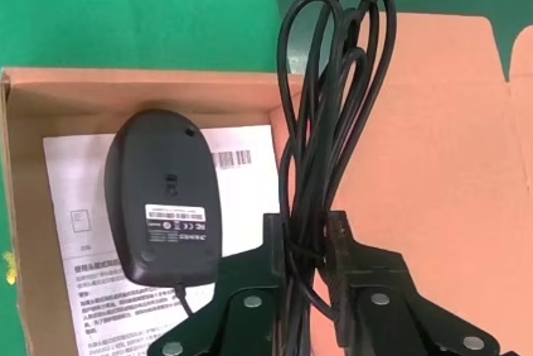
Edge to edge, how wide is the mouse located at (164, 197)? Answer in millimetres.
It's about 59 mm across.
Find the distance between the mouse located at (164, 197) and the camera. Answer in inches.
The mouse located at (164, 197) sits about 11.1 in away.
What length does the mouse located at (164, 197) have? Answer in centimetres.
Somewhere around 9.5 cm.
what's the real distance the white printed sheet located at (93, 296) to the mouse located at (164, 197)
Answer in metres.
My estimate is 0.066 m.
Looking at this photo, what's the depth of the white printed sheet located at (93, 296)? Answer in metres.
Around 0.292 m.
